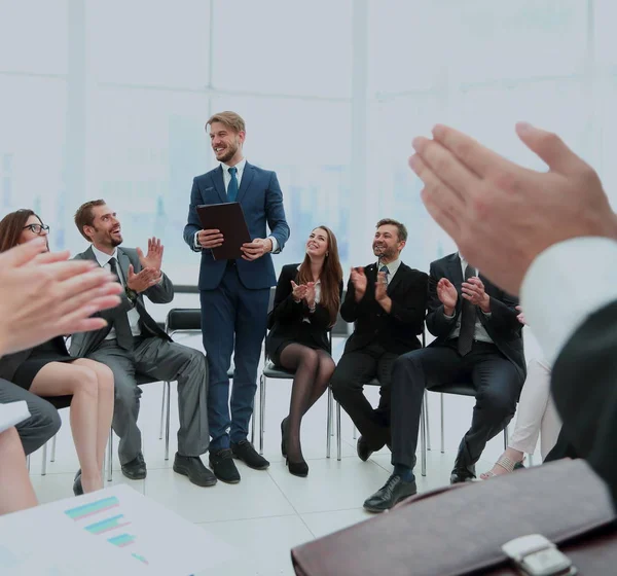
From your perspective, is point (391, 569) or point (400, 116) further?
point (400, 116)

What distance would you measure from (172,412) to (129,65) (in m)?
4.34

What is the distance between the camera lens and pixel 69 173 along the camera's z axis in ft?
21.8

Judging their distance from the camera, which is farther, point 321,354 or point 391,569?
point 321,354

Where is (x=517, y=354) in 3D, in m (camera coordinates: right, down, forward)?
(1.05, 0.33, 3.11)

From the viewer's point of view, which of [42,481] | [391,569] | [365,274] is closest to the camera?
[391,569]

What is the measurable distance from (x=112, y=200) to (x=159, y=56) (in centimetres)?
173

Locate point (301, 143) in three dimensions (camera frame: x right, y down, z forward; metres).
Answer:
(-0.08, -1.76, 7.55)

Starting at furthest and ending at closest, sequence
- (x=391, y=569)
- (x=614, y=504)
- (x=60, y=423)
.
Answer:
(x=60, y=423), (x=391, y=569), (x=614, y=504)

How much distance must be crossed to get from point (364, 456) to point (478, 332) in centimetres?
93

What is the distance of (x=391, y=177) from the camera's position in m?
7.49

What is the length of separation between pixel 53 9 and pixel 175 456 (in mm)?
5453

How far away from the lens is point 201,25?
282 inches

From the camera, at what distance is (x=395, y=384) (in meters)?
3.03

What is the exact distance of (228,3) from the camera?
23.6ft

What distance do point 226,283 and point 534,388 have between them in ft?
5.33

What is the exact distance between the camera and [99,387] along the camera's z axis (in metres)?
2.71

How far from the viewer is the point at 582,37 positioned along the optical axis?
246 inches

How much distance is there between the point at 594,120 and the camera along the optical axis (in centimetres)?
621

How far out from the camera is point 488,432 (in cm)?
290

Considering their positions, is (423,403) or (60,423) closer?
(60,423)

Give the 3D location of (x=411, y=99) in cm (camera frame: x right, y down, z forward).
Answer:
(121, -221, 726)

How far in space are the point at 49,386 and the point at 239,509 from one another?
38.1 inches
